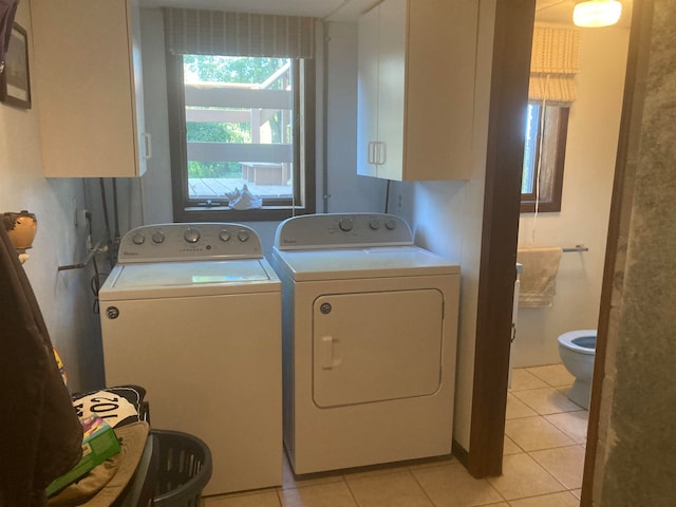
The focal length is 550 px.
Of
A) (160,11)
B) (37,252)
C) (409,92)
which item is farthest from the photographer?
(160,11)

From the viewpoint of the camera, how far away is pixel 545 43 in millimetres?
3170

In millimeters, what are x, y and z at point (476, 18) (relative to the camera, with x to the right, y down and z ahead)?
(585, -991, 2312)

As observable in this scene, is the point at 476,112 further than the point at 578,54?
No

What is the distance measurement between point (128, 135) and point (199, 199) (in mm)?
958

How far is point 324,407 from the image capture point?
239 centimetres

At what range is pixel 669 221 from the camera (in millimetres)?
1184

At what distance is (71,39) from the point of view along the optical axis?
200 centimetres

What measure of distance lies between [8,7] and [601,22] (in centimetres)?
225

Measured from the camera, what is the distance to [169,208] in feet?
9.77

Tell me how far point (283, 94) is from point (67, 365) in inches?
70.6

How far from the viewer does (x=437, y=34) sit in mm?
2295

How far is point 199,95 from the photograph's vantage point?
9.71ft

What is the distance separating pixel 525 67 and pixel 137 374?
1.94 metres

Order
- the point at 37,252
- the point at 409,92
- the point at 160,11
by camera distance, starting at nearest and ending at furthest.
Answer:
the point at 37,252 < the point at 409,92 < the point at 160,11

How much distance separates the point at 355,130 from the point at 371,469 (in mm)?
1818

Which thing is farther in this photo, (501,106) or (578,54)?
(578,54)

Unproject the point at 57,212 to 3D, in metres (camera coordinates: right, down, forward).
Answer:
(-1.12, -0.16, 2.18)

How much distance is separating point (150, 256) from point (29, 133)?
83cm

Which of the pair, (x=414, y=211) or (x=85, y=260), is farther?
(x=414, y=211)

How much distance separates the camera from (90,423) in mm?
1390

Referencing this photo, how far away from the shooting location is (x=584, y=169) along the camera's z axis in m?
3.49

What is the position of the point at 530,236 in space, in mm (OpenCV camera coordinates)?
(1226, -111, 3490)
